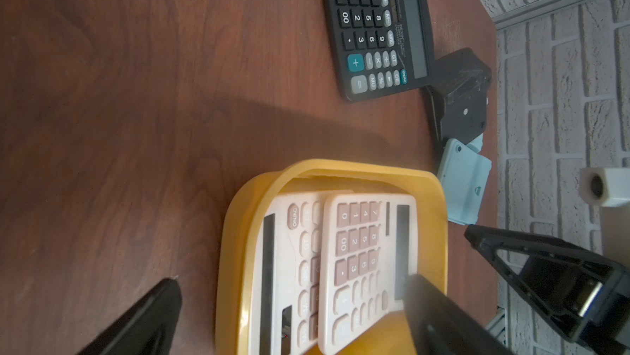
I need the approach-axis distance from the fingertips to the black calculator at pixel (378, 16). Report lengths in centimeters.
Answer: 23.8
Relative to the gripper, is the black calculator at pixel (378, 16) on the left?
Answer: no
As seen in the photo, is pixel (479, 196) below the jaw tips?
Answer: no
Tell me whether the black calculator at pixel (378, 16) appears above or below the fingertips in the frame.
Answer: above
